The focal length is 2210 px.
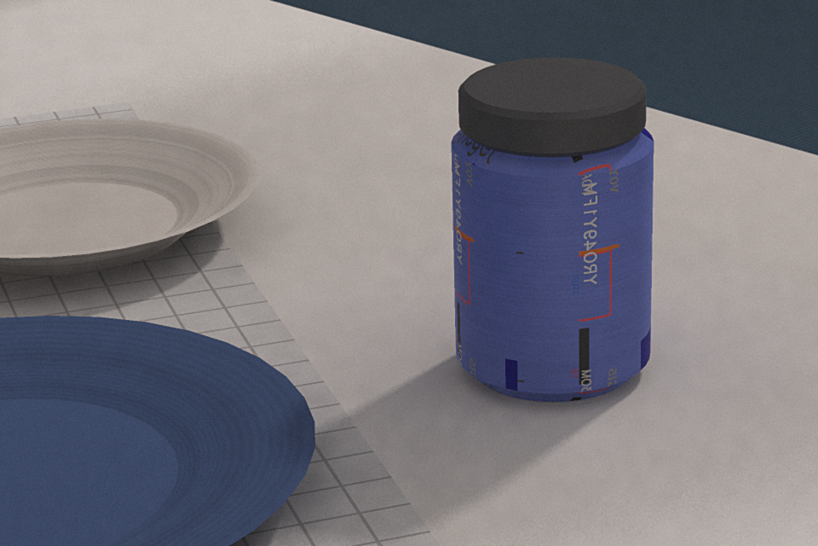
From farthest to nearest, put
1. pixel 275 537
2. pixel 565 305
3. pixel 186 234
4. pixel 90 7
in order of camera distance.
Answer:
pixel 90 7
pixel 186 234
pixel 565 305
pixel 275 537

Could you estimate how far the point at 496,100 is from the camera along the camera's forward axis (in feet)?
2.33

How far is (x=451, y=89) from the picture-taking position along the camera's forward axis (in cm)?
104.6

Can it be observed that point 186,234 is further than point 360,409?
Yes

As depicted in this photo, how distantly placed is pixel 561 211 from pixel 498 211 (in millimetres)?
21

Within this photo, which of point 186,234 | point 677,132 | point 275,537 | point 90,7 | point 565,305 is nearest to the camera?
point 275,537

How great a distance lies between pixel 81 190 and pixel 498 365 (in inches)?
10.25

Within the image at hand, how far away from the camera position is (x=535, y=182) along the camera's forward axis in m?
0.70

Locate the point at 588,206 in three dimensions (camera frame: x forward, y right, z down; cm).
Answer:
(70.5, 5.7, -2.1)

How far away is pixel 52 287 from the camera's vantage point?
83.8 centimetres

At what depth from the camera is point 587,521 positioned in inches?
26.09

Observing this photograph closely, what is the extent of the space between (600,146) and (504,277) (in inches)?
2.12

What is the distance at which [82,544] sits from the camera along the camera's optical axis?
64.9 cm

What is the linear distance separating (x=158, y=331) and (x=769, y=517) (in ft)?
0.74

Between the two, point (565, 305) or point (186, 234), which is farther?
point (186, 234)

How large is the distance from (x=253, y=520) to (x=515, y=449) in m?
0.11

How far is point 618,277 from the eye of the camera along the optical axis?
0.72m

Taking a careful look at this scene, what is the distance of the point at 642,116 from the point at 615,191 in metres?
0.03

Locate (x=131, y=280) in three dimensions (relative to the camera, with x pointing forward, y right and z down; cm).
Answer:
(84.2, -10.6, 0.3)

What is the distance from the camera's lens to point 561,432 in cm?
71.7

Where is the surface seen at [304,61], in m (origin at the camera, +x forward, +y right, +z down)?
(1.092, -0.052, -0.104)

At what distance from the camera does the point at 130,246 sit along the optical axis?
819 mm
